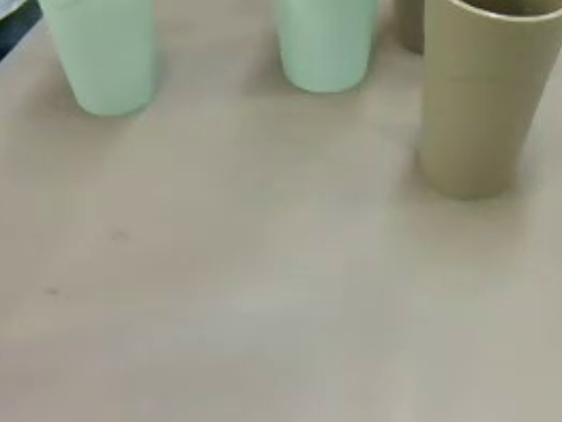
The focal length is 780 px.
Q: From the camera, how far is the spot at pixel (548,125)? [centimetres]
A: 55.7 cm.
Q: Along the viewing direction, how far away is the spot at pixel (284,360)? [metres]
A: 0.442 m.
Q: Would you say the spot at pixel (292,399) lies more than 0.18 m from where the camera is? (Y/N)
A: Y.
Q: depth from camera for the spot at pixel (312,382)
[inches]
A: 17.1 in.
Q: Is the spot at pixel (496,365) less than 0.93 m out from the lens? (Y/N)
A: Y.
